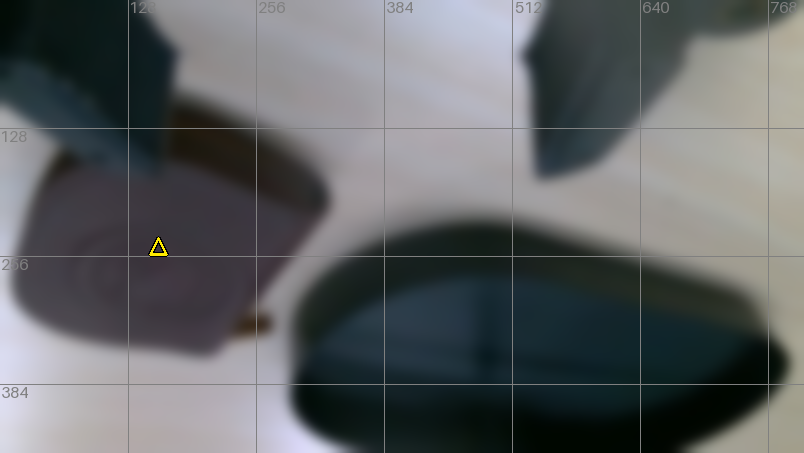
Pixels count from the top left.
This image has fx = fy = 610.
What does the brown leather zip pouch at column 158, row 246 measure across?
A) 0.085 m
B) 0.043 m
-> A
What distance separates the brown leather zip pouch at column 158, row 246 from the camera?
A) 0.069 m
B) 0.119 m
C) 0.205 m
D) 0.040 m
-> C
